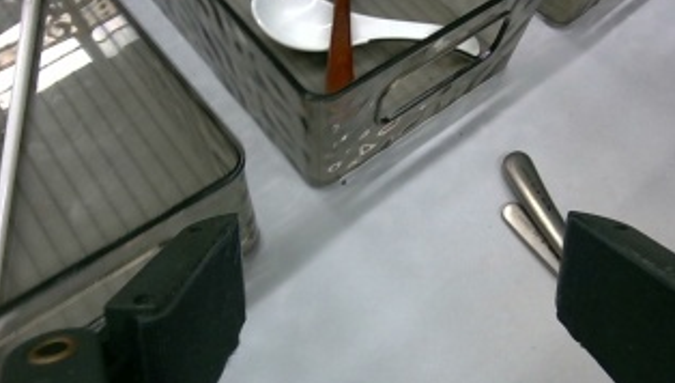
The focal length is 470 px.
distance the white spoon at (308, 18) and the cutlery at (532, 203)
Looks like 16.1 centimetres.
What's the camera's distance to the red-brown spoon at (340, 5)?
Estimated at 27.5 centimetres.
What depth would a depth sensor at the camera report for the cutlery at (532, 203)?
Approximately 23.7 centimetres.
